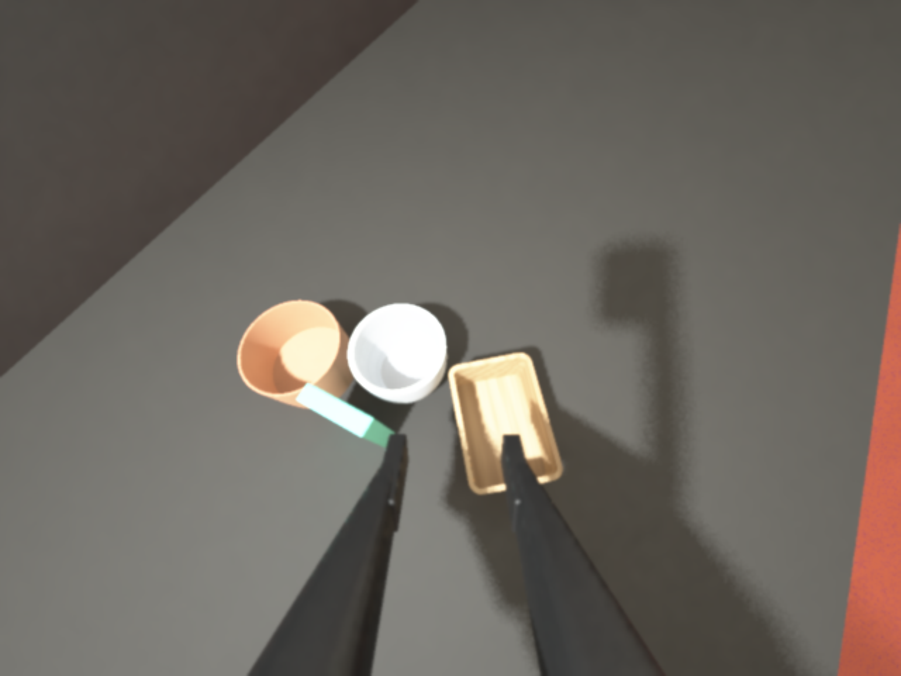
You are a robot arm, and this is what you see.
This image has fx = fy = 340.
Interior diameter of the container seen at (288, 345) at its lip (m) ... 0.06 metres
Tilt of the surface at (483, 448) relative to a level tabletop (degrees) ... 0 deg
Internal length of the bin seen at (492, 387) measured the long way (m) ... 0.07 metres
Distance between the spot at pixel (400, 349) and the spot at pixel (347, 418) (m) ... 0.08 metres
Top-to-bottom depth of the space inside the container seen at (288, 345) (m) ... 0.04 metres
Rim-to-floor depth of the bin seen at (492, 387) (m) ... 0.03 metres
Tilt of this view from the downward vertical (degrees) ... 24 deg
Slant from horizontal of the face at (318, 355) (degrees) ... 0 deg
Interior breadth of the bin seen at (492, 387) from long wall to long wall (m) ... 0.04 metres
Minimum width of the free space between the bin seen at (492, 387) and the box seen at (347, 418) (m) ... 0.04 metres
